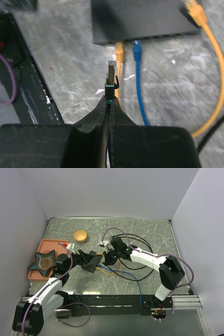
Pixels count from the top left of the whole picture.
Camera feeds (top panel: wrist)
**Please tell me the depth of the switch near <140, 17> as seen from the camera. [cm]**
~19.9 cm

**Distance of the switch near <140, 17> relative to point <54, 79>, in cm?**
~21.6 cm

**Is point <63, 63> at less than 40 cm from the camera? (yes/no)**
yes

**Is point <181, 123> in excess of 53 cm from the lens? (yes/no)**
no

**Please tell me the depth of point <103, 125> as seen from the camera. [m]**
~0.076 m

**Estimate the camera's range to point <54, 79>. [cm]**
~30.1 cm

